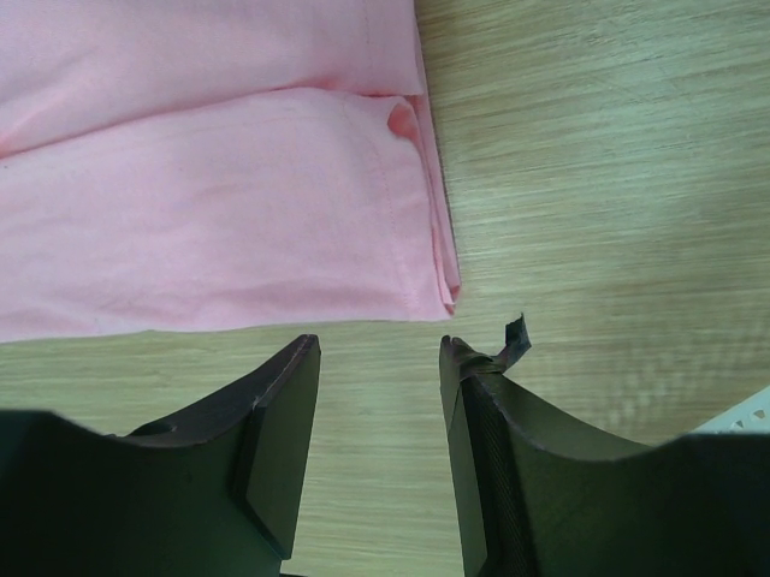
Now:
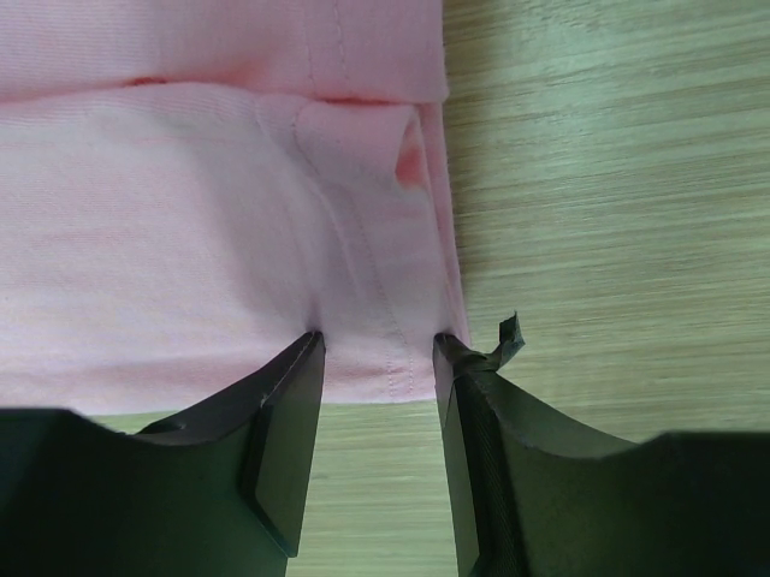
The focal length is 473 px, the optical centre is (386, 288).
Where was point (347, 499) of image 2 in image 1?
[386, 439]
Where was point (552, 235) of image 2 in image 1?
[513, 192]
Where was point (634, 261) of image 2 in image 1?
[571, 212]
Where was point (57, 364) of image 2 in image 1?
[198, 291]
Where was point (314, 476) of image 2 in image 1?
[361, 410]
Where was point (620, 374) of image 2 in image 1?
[583, 311]
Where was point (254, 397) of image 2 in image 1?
on the gripper
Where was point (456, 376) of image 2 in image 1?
on the gripper
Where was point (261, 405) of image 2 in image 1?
on the gripper
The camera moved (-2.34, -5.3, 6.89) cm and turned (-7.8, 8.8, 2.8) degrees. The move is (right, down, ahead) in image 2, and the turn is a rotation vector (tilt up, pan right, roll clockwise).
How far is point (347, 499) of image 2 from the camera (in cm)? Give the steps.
Same point in image 1: (386, 439)
Lens distortion: small
Without the rotation = (386, 439) rotated by (7.8, -8.8, -2.8) degrees = (320, 373)
Disparity in y = 373 − 499 = -126 px
Pixels from centre = 373 − 288 = 85 px
Depth = (focal length × move down − pixels from centre × move ahead) / disparity = (473 × (-5.3) − 85 × 6.89) / (-126) = (-2506.9 − 585.65) / (-126) = -3092.55 / (-126) = 24.5 cm
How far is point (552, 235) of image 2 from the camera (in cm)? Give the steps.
Same point in image 1: (513, 192)
Lens distortion: small
Without the rotation = (513, 192) rotated by (7.8, -8.8, -2.8) degrees = (434, 122)
Disparity in x = 434 − 552 = -118 px
Pixels from centre = 434 − 386 = 48 px
Depth = (focal length × move right − pixels from centre × move ahead) / disparity = (473 × (-2.34) − 48 × 6.89) / (-118) = (-1106.82 − 330.72) / (-118) = -1437.54 / (-118) = 12.2 cm
